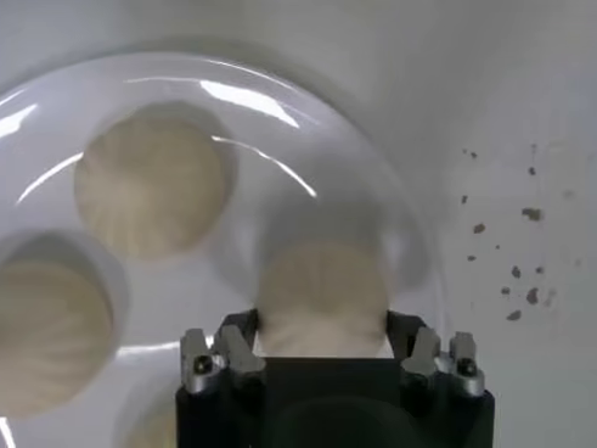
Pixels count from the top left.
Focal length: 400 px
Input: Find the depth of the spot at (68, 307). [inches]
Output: 8.2in.
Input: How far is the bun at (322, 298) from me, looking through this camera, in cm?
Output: Around 22.5cm.
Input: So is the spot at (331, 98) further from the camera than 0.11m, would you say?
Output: Yes
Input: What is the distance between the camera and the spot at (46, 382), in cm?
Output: Looks like 19.8cm.
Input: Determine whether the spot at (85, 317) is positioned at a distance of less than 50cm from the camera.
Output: Yes
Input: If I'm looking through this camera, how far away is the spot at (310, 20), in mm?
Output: Estimated at 263mm.
